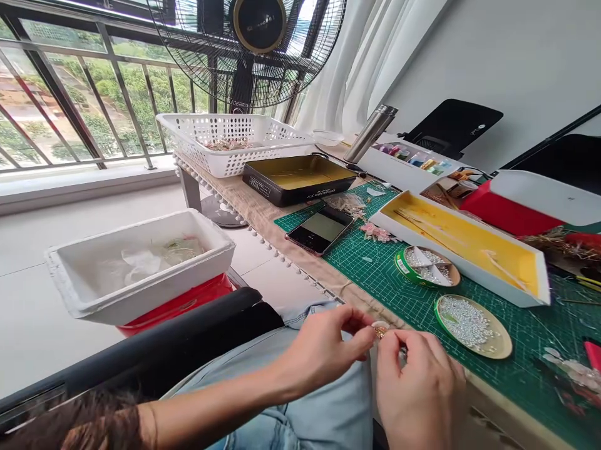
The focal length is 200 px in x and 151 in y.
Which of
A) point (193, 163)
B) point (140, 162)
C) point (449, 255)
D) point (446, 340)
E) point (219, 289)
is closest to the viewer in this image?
point (446, 340)

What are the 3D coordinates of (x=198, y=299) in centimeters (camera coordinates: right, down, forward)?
(-28.4, 27.7, 51.4)

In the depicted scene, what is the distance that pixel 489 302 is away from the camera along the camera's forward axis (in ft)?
1.304

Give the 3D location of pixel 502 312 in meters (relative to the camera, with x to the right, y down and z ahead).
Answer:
(0.337, 0.198, 0.386)

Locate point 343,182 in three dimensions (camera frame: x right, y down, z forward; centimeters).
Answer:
(10.9, -14.5, 53.6)

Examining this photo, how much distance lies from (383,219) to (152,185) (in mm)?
1649

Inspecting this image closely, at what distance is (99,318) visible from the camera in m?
0.331

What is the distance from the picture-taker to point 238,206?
16.55 inches

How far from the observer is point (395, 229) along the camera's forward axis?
0.450 m

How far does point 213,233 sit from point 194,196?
11.77 inches

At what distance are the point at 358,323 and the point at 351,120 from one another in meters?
2.184

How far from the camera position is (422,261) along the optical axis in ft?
1.315

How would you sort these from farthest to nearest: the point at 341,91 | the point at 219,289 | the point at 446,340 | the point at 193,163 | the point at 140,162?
1. the point at 341,91
2. the point at 140,162
3. the point at 219,289
4. the point at 193,163
5. the point at 446,340

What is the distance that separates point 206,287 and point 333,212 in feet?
1.422

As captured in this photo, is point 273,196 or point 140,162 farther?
point 140,162

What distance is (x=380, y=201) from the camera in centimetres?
57.5

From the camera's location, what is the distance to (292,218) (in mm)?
407

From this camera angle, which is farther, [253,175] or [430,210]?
[430,210]

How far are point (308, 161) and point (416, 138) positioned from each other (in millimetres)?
1795

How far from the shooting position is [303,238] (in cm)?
36.9

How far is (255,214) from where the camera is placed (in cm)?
39.3

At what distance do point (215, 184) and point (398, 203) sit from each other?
1.582ft

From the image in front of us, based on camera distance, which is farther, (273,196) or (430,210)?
(430,210)
